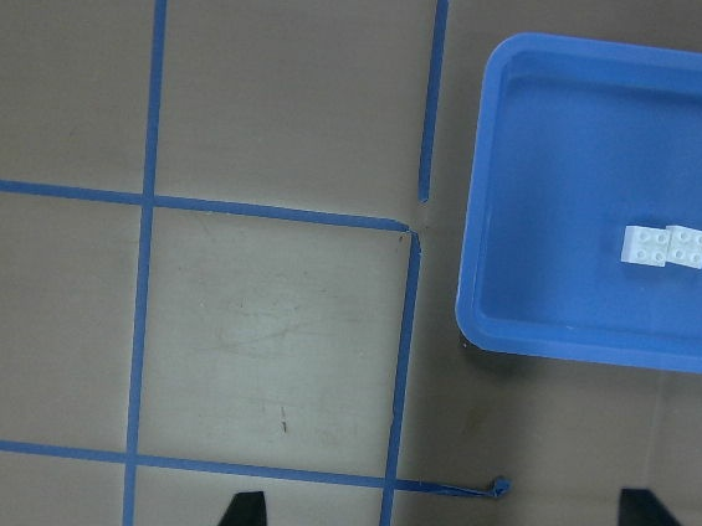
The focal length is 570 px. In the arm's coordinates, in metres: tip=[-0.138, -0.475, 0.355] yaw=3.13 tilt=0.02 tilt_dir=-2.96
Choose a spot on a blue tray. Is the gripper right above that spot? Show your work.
Blue tray: pixel (605, 138)
Spot straight below the gripper: (408, 312)
Error right in the picture ≈ 0.175 m
Error up in the picture ≈ 0.153 m
Picture right, in the arm's axes = (cos(yaw), sin(yaw)) = (cos(3.13), sin(3.13)) = (-1.000, 0.012)
Picture up, in the arm's axes = (-sin(yaw), cos(yaw)) = (-0.012, -1.000)
Move = error right · picture right + error up · picture up = 0.175 · (-1.000, 0.012) + 0.153 · (-0.012, -1.000) = (-0.177, -0.151) m
Target = tip + move = (-0.138, -0.475) + (-0.177, -0.151) = (-0.315, -0.626) m
Length of the move = √((-0.177)² + (-0.151)²) = 0.233 m
Lined up (within 0.02 m)? 0.233 ≥ 0.02, so no
